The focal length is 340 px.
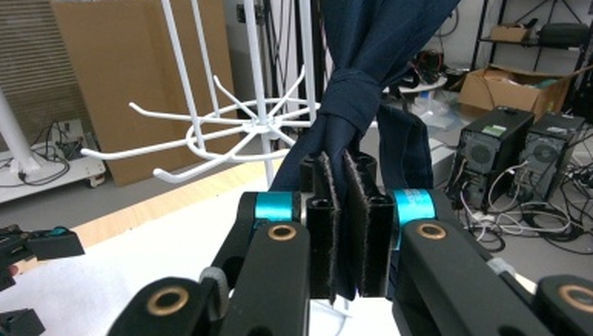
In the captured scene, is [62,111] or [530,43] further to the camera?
[530,43]

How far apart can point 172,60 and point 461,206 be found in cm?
161.9

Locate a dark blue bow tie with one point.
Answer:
(360,82)

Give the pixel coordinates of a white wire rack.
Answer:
(243, 125)

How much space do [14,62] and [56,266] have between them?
219.1cm

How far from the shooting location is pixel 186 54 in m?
1.821

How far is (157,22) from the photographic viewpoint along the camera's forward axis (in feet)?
5.453

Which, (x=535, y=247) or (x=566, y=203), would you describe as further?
(x=566, y=203)

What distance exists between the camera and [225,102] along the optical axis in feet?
6.756

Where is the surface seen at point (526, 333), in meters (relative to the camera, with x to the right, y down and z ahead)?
(0.032, 0.023, 0.046)

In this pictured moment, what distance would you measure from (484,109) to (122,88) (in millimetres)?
2295

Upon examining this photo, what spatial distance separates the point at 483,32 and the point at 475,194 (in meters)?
2.062

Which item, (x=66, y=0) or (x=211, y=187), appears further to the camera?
(x=66, y=0)

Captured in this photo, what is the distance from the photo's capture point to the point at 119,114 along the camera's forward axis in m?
1.728

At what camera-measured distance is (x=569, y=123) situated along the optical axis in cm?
143.4

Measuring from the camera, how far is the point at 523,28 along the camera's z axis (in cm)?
243.2

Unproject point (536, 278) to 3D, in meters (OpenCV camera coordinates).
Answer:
(0.855, 0.394, 1.167)

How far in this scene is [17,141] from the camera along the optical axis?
170.8 centimetres

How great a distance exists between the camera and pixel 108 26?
5.072 feet
